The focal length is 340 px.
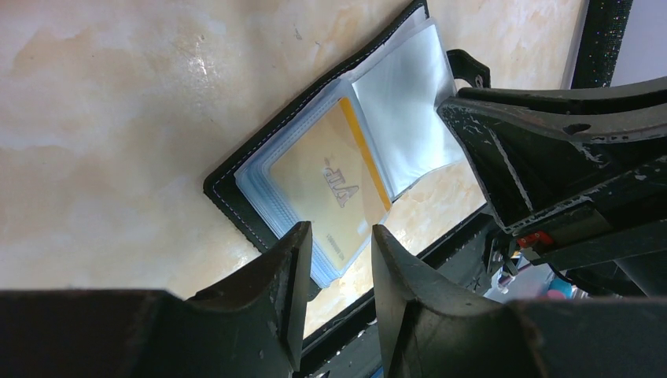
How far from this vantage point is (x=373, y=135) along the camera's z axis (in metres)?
0.19

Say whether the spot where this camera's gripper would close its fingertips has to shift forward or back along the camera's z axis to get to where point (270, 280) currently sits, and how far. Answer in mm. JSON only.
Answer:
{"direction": "back", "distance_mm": 66}

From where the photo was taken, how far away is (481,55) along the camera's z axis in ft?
0.85

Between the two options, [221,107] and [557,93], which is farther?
[557,93]

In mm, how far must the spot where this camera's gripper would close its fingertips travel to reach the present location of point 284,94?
66

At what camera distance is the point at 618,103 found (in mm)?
140

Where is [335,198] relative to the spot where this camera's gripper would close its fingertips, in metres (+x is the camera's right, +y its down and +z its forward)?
(-0.002, -0.014, 0.030)

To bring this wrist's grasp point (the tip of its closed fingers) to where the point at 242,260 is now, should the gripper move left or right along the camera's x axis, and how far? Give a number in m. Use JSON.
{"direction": "left", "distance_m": 0.047}

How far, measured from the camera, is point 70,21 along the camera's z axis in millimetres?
96

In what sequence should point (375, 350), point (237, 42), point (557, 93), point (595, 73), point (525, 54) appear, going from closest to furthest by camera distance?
point (237, 42) → point (557, 93) → point (375, 350) → point (525, 54) → point (595, 73)

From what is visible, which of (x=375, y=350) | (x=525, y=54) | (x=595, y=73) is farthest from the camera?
(x=595, y=73)

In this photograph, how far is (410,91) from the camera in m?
0.19

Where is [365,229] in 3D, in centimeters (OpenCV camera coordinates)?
(1.6, 2.4, 20.6)

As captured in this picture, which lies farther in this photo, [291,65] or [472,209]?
[472,209]

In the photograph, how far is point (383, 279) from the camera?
0.10m

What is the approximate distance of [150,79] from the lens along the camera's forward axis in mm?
114

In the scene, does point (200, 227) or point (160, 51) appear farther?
point (200, 227)

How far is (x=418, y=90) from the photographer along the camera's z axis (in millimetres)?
190

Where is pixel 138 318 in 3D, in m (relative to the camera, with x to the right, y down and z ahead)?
(-0.019, 0.012, 0.032)

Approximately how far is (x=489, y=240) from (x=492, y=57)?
0.21 meters

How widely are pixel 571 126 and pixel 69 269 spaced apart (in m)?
0.20

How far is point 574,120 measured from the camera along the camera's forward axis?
5.46 inches

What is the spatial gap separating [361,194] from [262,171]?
6.7 centimetres

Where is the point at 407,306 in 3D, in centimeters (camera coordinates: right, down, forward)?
(1.3, 2.3, 6.6)

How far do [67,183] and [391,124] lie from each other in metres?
0.15

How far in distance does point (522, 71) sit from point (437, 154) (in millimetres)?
174

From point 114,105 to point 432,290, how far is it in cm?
11.2
